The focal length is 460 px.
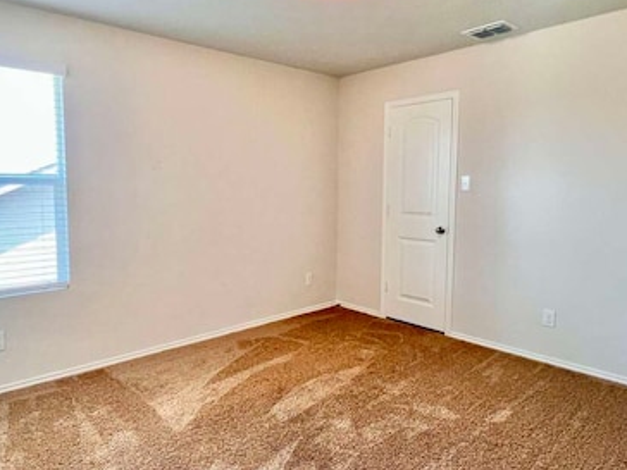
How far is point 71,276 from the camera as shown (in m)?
3.01

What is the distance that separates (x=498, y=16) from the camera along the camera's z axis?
313cm

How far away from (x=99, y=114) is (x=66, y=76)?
30 centimetres

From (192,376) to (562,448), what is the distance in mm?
2156

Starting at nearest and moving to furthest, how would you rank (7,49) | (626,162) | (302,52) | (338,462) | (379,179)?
(338,462) < (7,49) < (626,162) < (302,52) < (379,179)

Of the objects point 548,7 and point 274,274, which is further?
point 274,274

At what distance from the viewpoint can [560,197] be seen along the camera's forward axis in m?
3.46

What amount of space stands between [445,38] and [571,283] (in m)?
2.00

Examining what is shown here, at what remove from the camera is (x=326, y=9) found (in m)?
2.89

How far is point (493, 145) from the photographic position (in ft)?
12.3

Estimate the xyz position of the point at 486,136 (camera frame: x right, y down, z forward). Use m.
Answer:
(1.34, -0.78, 3.78)

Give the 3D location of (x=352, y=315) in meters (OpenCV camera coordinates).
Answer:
(0.36, 0.80, 4.66)

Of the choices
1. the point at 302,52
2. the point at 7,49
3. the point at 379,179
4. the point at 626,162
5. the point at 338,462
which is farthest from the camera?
the point at 379,179

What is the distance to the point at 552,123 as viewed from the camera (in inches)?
136

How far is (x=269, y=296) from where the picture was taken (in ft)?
14.3

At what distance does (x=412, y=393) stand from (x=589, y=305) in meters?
1.43

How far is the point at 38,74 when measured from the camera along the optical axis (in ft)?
9.08

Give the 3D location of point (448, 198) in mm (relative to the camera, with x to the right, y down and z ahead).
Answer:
(1121, -312, 4044)

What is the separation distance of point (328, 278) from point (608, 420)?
271 centimetres

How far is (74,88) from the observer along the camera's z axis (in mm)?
2920

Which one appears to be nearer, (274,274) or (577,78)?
(577,78)

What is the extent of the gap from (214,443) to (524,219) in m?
2.72
